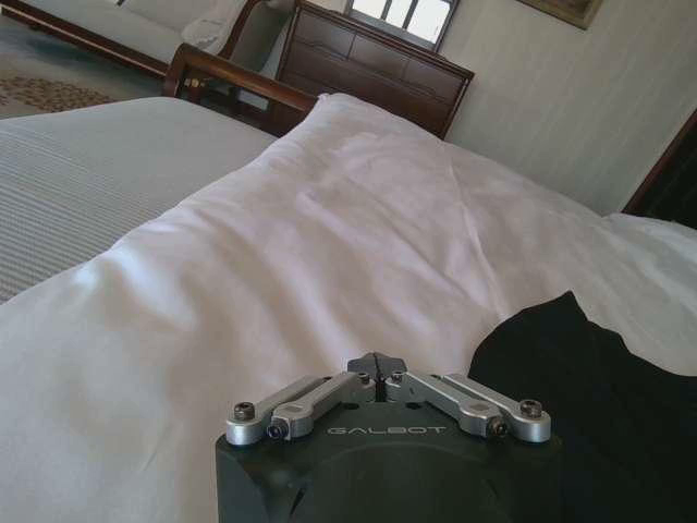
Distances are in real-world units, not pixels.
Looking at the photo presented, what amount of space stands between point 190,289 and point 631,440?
281mm

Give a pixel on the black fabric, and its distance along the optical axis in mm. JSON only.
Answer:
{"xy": [588, 381], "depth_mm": 299}

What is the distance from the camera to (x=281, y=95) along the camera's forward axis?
4.313ft

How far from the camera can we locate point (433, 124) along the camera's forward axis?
2.698 m

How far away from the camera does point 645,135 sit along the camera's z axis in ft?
9.879

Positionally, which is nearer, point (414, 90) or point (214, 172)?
point (214, 172)

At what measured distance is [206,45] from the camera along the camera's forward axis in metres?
2.439

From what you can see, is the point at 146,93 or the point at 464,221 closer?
the point at 464,221

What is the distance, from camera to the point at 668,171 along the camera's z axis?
297.6cm

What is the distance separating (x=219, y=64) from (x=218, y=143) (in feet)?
1.382

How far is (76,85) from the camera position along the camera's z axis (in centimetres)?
237.2

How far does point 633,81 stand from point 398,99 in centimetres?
165.1

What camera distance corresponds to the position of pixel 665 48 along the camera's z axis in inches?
109.41

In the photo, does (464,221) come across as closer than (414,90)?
Yes

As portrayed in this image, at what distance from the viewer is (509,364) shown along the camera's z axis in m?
0.290

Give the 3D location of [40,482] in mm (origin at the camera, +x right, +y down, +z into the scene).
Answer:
(-101, 70, 139)

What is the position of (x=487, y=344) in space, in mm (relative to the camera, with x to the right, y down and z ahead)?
(96, 54, 300)

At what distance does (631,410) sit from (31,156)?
2.742 ft
